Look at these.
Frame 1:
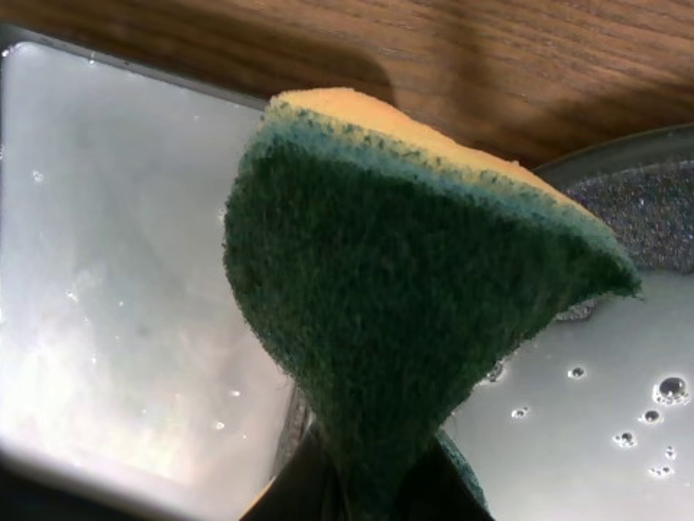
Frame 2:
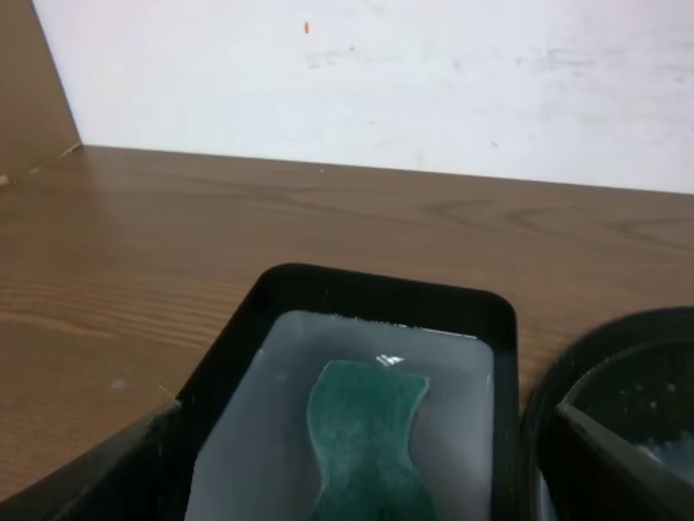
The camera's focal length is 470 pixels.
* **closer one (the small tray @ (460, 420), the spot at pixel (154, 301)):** The small tray @ (460, 420).
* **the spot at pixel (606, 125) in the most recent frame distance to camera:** 52.9 cm.
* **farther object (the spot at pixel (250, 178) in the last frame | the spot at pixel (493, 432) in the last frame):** The spot at pixel (250, 178) in the last frame.
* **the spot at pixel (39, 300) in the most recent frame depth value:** 41.0 cm.
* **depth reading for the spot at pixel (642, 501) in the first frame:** 22.8 cm.
